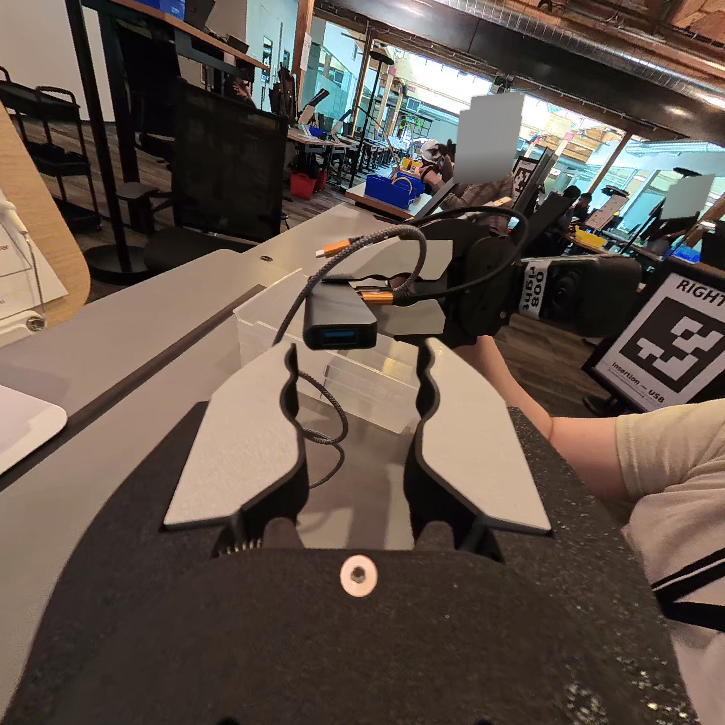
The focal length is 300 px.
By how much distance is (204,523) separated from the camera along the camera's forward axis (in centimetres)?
6.0

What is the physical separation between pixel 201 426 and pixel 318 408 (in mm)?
375

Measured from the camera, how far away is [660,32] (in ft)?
12.918

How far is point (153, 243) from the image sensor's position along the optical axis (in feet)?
3.952

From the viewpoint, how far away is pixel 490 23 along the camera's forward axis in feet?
14.763

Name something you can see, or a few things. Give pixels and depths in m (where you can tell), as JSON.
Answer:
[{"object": "blue port", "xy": [340, 338], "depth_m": 0.112}, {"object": "clear plastic box", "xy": [353, 376]}, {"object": "table", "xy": [118, 333], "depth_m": 0.451}]

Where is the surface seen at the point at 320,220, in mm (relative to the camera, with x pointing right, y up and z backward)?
(-190, 633, -1359)

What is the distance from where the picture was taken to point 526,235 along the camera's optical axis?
23.0 centimetres

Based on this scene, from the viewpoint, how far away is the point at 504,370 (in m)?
0.374

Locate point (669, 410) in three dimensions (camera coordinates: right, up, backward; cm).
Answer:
(34.5, -5.4, -34.2)

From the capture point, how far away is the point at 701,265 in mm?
2122

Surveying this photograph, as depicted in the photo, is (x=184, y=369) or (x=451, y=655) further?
(x=184, y=369)

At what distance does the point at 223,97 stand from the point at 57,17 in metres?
4.540

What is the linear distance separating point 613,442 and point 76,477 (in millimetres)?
574

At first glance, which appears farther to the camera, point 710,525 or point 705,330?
point 705,330

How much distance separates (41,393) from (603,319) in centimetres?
52.9

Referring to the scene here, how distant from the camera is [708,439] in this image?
0.301 metres
